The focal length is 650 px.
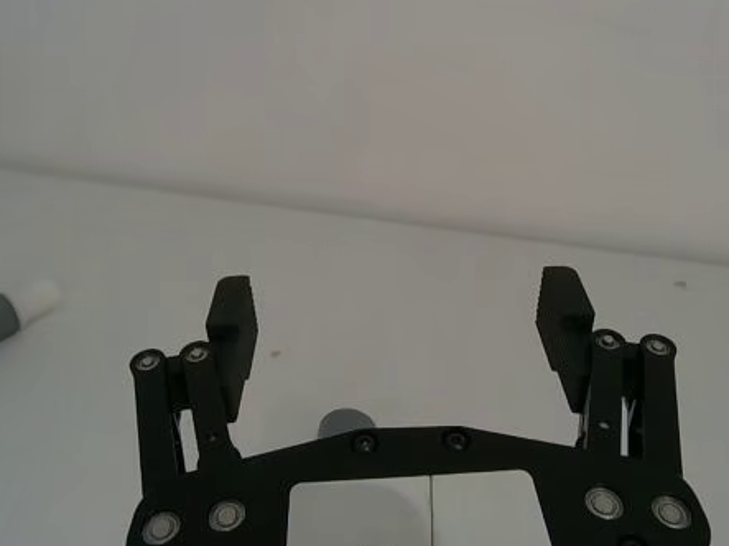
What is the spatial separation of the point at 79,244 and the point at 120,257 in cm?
4.2

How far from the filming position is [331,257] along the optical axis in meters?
0.513

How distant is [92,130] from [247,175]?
0.151 m

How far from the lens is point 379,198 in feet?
1.893

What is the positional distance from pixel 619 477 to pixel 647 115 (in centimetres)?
43.9

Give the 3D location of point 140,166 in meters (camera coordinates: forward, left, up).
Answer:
(0.607, 0.211, 0.101)

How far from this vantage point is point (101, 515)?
33.7cm

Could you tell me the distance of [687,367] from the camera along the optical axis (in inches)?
16.92

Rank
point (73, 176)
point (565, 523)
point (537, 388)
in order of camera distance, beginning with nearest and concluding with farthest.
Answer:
point (565, 523)
point (537, 388)
point (73, 176)

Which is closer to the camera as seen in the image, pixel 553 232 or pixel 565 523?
pixel 565 523

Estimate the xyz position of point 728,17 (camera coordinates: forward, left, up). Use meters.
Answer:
(0.436, -0.254, 0.178)

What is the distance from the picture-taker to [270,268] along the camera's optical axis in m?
0.501

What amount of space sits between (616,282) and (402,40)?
0.251m

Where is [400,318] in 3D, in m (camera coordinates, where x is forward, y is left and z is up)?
(0.458, -0.025, -0.031)

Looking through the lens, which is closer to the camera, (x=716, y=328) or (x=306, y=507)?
(x=306, y=507)

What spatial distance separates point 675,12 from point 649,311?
0.215m

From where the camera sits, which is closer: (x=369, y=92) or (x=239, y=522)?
(x=239, y=522)

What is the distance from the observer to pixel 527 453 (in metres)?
0.123

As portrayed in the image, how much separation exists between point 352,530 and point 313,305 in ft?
1.176

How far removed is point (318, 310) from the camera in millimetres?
464

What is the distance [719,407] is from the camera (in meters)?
0.401

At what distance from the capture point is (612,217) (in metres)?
0.547

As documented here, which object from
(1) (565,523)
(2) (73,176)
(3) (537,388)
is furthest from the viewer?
(2) (73,176)
